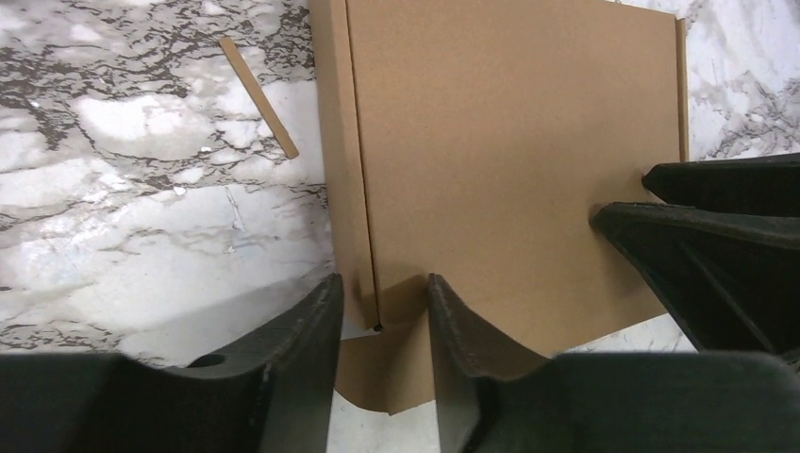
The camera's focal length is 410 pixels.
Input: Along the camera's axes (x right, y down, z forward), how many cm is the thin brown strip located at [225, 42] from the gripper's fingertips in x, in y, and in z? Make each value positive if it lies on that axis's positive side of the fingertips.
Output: -5.9, -8.9, 0.2
